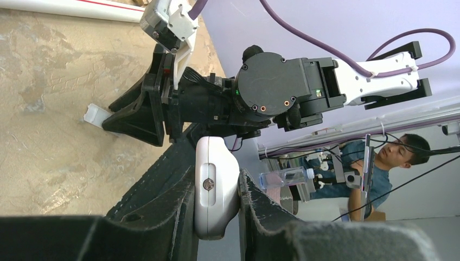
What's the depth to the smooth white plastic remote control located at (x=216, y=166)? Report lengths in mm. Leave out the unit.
117

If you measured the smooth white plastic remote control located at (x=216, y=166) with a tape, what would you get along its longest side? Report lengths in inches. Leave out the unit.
2.0

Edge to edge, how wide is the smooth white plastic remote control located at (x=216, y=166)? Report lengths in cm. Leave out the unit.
2.0

